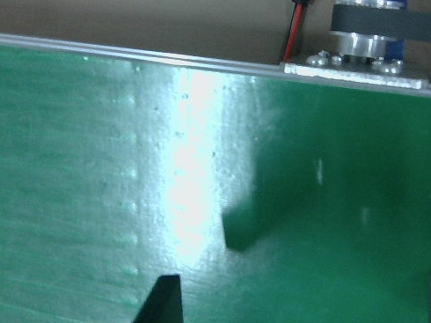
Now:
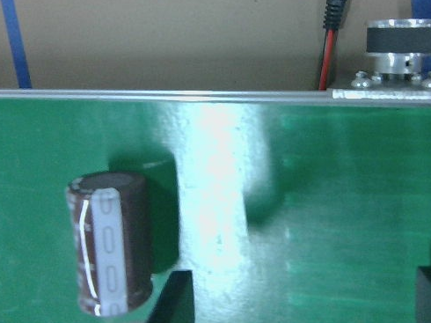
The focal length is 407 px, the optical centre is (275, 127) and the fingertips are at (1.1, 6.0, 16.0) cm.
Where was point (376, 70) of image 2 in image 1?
[340, 51]
